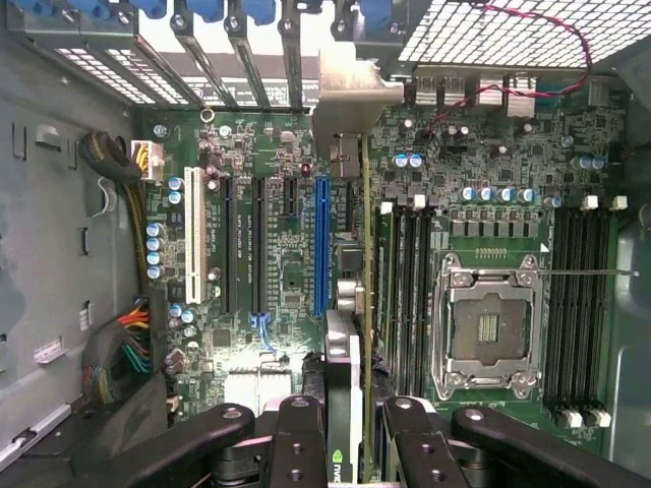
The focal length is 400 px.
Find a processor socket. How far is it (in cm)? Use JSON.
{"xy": [486, 319], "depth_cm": 27.5}
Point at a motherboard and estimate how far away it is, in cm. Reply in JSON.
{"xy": [491, 202], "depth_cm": 27.0}
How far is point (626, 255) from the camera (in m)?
0.273
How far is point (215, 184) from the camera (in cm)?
25.2
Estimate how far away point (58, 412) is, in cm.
18.0
